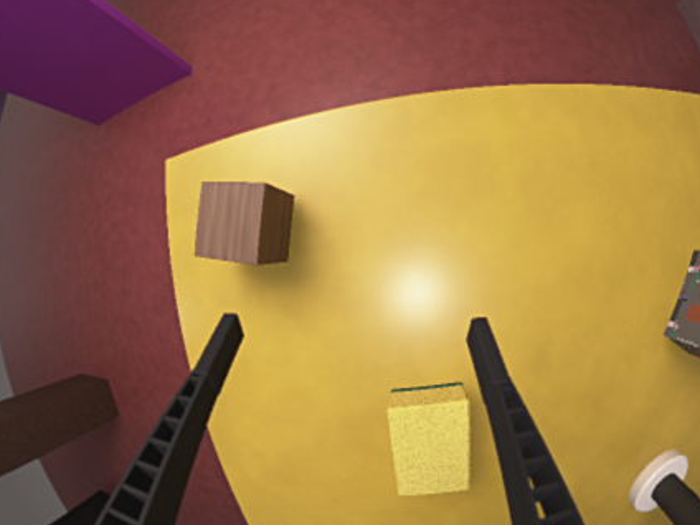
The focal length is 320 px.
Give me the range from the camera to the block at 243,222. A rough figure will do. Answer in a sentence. From the viewpoint of this photo, the block at 243,222 is 8 in away.
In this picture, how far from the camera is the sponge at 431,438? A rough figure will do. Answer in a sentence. In camera coordinates, the sponge at 431,438 has a depth of 8 in.
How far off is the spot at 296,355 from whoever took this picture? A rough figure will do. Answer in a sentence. The depth at the spot at 296,355 is 11 in.
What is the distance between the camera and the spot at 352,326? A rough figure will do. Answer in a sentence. The spot at 352,326 appears at a camera distance of 10 in.
